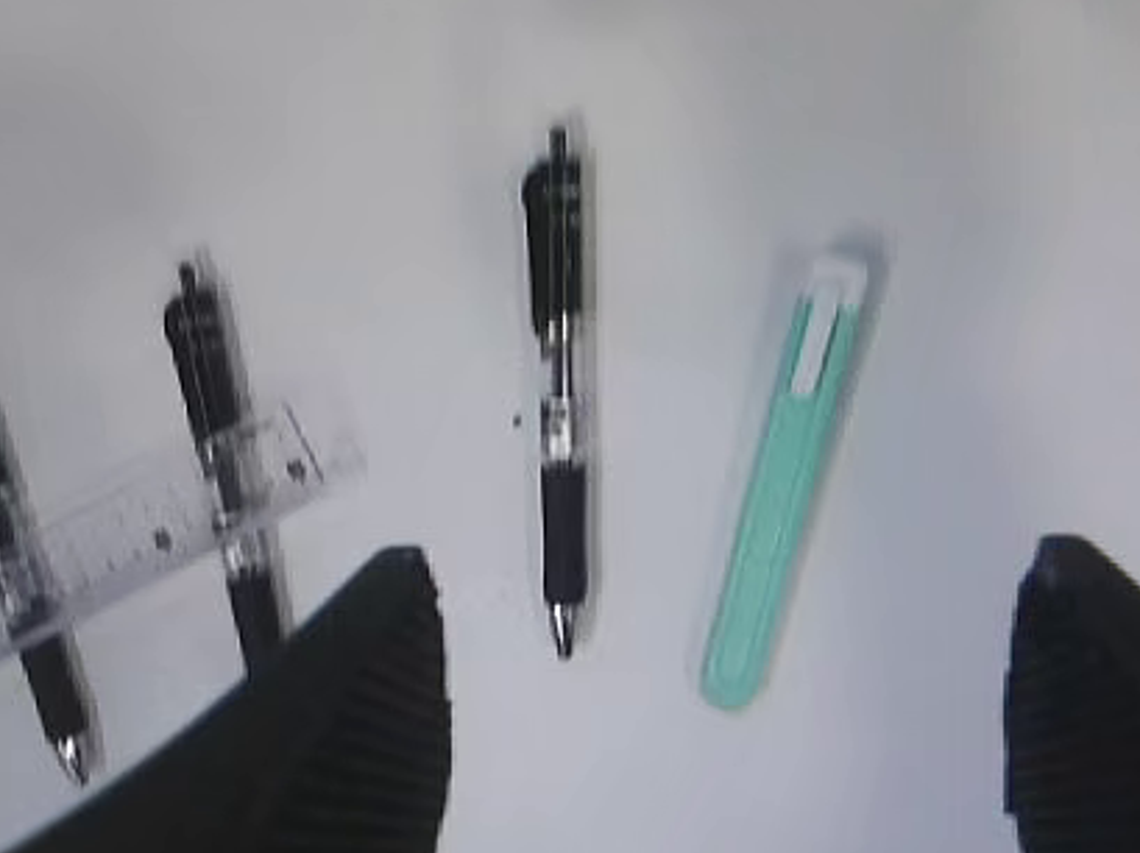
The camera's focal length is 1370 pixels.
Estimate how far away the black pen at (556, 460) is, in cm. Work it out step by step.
True size ~ 14.1 cm
Edge pixels: (550, 132), (560, 656)
Size in the image = sqrt((560 - 550)**2 + (656 - 132)**2) = 524 px
Distance from the camera = focal length * true size / size in the image = 1370 * 14.1 / 524 = 36.9 cm
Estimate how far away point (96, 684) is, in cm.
42.2
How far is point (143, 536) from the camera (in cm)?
39.7
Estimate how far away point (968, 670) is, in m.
0.347
